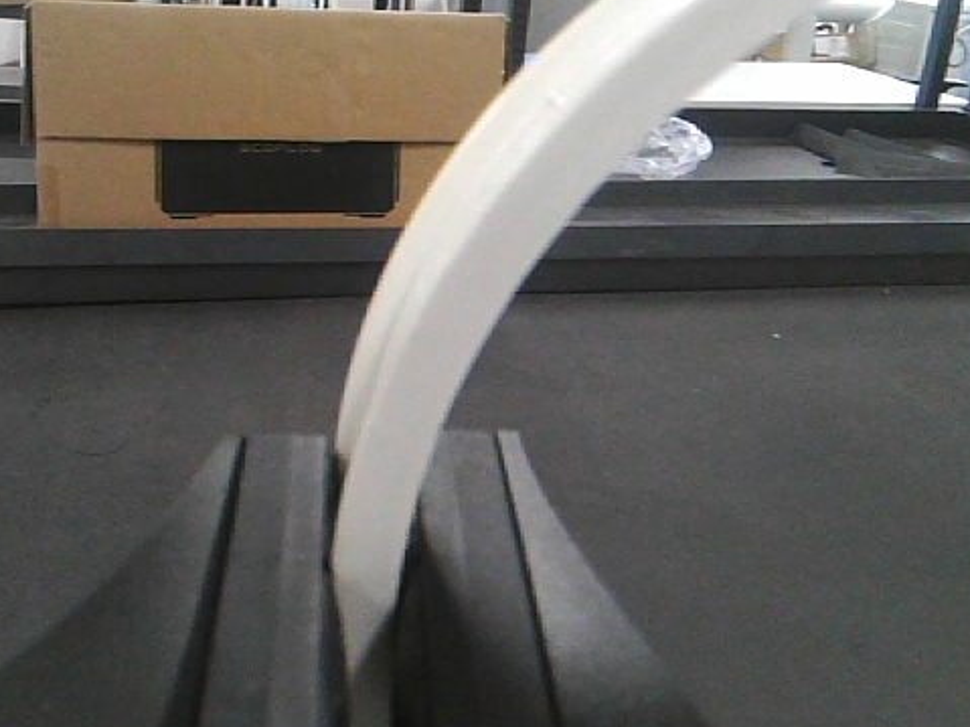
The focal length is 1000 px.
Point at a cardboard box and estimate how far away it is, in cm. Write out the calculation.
Pixel: (294, 116)
Edge pixels: (267, 9), (267, 225)
Apparent span = 225 - 9 = 216 px
True span ≈ 21.1 cm
Depth = focal length * true span / apparent span = 1000 * 21.1 / 216 = 97.7 cm
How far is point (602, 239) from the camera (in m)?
1.03
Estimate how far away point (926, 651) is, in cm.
59.0
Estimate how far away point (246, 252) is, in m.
0.97
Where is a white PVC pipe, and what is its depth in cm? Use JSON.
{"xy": [703, 5], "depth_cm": 8.0}
